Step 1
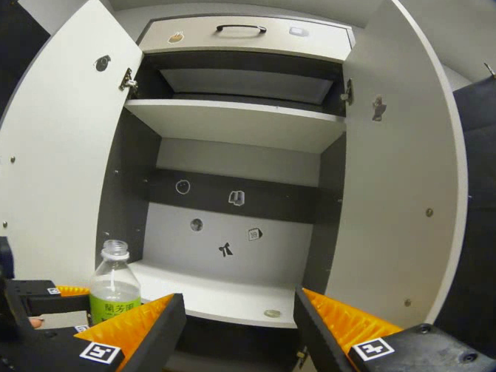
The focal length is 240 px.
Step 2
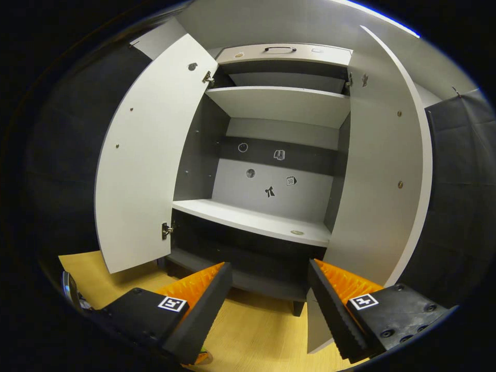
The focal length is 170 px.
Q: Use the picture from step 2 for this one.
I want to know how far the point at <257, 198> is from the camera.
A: ~27.4 inches
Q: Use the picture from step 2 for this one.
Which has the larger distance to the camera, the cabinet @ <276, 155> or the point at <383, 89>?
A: the cabinet @ <276, 155>
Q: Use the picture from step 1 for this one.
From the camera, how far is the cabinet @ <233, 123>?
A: ~20.7 inches
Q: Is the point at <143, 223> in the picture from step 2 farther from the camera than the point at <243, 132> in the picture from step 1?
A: nope
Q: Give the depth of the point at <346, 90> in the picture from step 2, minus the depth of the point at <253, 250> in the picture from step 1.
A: -10.2 inches
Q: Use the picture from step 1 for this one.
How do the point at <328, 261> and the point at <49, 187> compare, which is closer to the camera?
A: the point at <49, 187>
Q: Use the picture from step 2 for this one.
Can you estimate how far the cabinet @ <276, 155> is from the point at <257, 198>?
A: ~8.7 inches
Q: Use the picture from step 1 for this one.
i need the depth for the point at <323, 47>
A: ~16.8 inches
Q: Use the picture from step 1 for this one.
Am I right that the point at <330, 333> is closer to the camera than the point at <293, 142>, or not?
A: yep
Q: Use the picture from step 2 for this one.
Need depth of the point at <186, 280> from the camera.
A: ~4.0 inches
